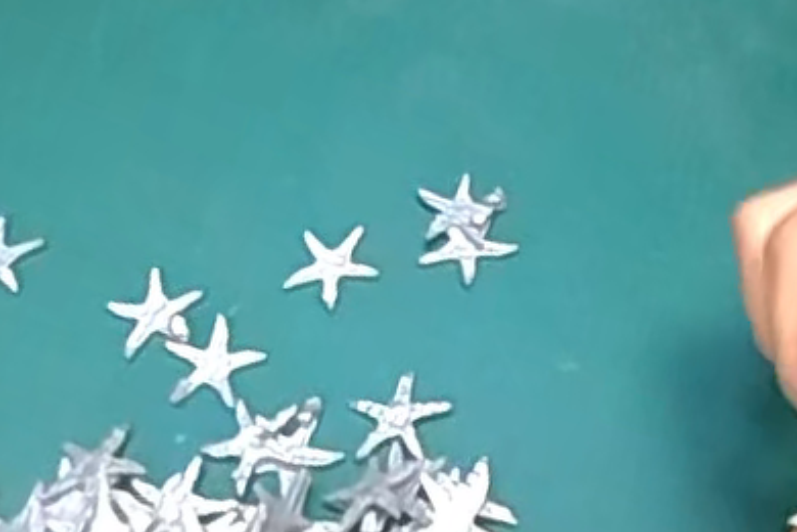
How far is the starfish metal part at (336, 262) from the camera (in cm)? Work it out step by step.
Edges: (288, 276), (377, 275)
Actual span ≈ 2.4 cm
Span in pixels = √((377 - 288)² + (276 - 275)²) = 89 px
Focal length ≈ 1220 px
Distance from the camera = focal length × actual span / span in pixels = 1220 × 2.4 / 89 = 32.9 cm
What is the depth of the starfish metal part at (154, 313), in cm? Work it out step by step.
Edges: (121, 320), (199, 290)
Actual span ≈ 2.2 cm
Span in pixels = √((199 - 121)² + (320 - 290)²) = 84 px
Distance from the camera = focal length × actual span / span in pixels = 1220 × 2.2 / 84 = 32.0 cm
